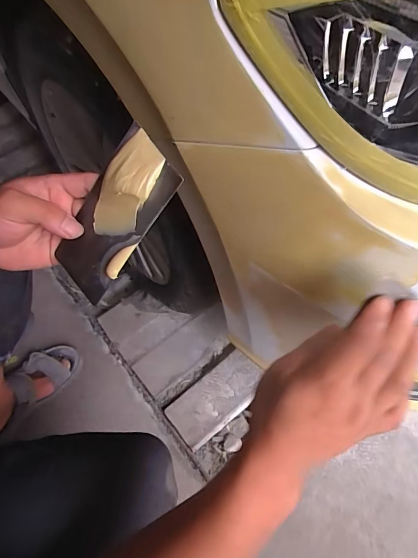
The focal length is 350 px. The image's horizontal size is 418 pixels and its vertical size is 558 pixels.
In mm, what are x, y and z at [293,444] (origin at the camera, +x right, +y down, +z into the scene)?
(59, 116, 248)

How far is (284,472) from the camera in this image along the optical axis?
0.815ft

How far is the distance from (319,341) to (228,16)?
243 millimetres

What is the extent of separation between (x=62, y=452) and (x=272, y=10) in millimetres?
495

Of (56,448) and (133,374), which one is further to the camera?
(133,374)

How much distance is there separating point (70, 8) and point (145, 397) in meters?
0.682

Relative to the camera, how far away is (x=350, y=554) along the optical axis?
2.071 ft

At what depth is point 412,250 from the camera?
27.1cm

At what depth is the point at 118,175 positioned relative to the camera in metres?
0.279

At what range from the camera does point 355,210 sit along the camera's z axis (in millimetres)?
271

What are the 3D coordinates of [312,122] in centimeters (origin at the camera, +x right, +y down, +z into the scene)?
(7.5, -11.4, 25.9)

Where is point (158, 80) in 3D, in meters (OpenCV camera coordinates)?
(-0.043, -0.171, 0.306)

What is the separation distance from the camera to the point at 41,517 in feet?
1.210

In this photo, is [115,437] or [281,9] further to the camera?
[115,437]

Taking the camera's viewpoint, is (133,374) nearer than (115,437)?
No

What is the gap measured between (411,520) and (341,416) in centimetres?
61.3

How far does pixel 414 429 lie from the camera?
735 millimetres

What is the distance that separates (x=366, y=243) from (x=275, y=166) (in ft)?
0.314

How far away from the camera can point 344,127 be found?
246mm

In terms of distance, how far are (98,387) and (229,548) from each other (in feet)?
2.046

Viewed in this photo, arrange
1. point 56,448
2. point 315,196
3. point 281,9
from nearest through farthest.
point 281,9
point 315,196
point 56,448

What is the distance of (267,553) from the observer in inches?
25.20

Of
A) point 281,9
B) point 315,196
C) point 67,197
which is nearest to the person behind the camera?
point 281,9
